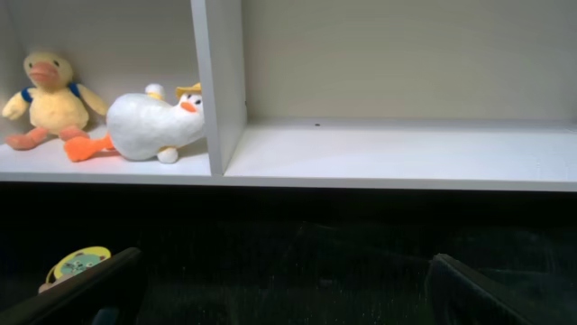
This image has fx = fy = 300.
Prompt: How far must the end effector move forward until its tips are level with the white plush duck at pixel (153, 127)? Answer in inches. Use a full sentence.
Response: Along the tool axis, the white plush duck at pixel (153, 127) sits beyond the tool tip by 8.7 in.

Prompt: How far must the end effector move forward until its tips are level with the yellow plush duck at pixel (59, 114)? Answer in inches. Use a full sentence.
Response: Along the tool axis, the yellow plush duck at pixel (59, 114) sits beyond the tool tip by 11.4 in.

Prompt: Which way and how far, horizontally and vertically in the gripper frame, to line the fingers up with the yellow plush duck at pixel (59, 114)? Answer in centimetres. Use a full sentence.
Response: The in-plane displacement from the gripper axis to the yellow plush duck at pixel (59, 114) amounts to 30.2 cm left and 4.8 cm down.

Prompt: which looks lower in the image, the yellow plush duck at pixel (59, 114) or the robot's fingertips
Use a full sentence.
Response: In the image, the robot's fingertips appear lower than the yellow plush duck at pixel (59, 114).

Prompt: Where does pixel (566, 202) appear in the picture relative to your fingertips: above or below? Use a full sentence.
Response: Pixel (566, 202) appears above the fingertips in the picture.

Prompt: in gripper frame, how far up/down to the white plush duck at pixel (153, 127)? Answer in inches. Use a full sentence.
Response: In gripper coordinates, the vertical correction needed to align with the white plush duck at pixel (153, 127) is 1.6 in down.

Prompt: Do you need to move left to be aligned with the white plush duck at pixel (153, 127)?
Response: yes

